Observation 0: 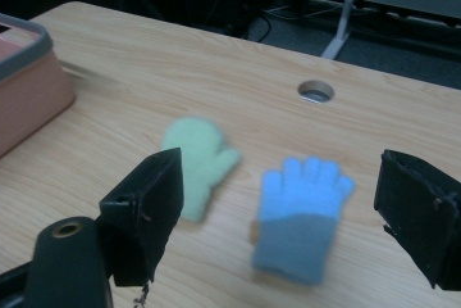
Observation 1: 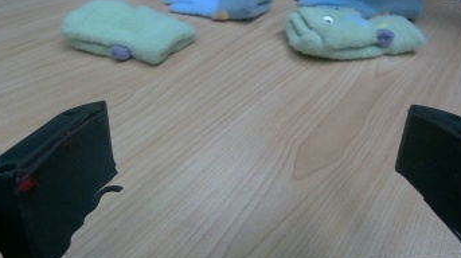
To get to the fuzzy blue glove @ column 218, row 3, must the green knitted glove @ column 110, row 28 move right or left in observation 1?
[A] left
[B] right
[B] right
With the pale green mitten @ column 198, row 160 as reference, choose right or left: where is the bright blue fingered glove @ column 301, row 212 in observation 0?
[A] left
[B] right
[B] right
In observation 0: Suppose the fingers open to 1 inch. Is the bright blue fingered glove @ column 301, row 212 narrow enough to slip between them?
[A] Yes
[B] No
[B] No
